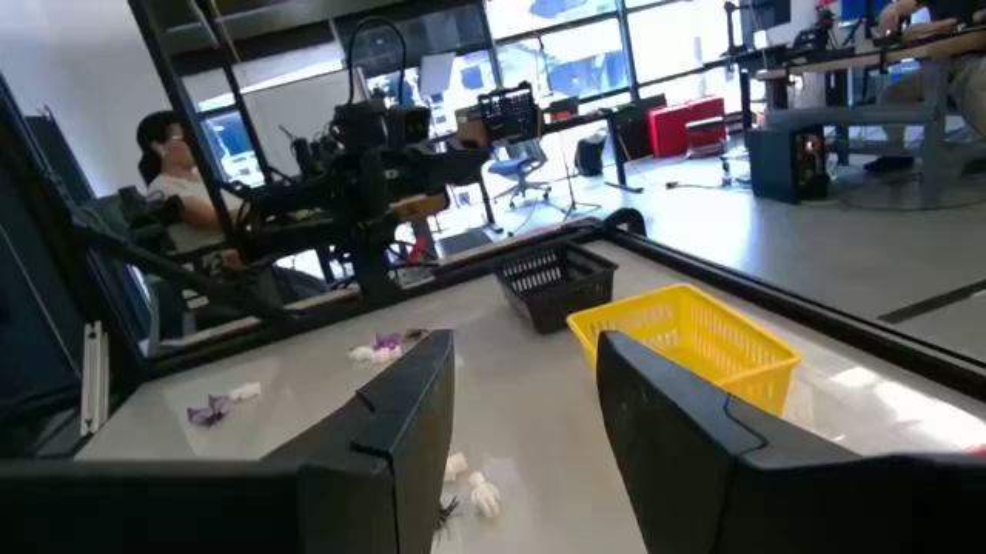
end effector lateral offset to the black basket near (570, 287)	right by 69 millimetres
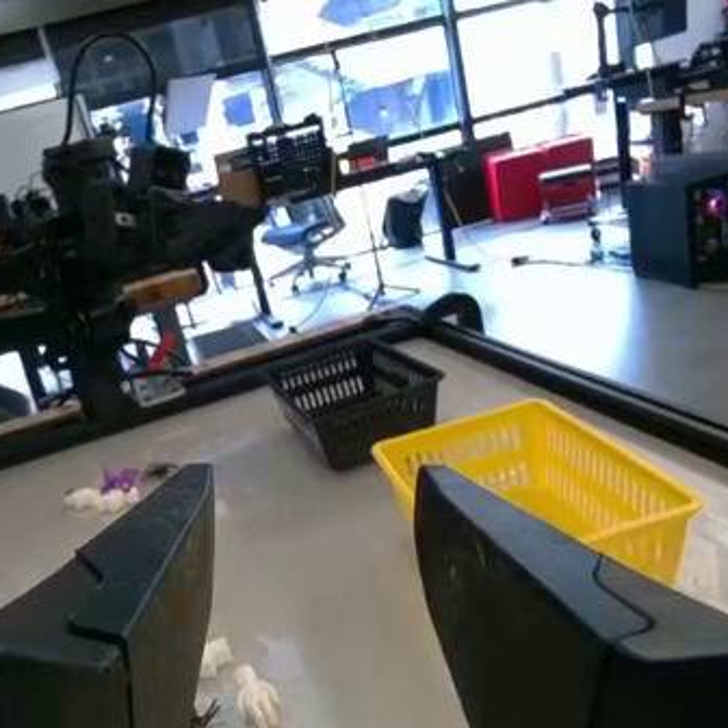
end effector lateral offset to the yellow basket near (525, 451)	right by 148 millimetres
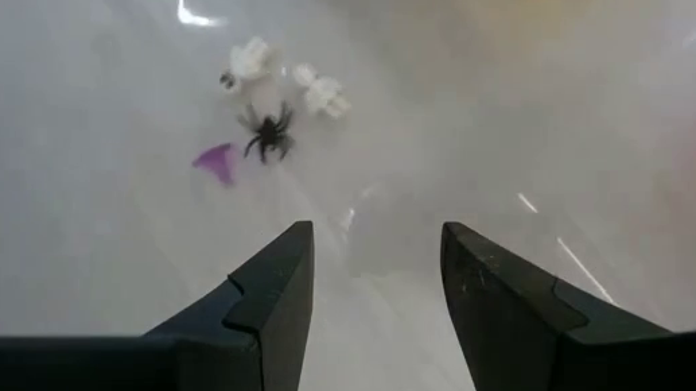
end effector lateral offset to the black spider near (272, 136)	left by 51 millimetres
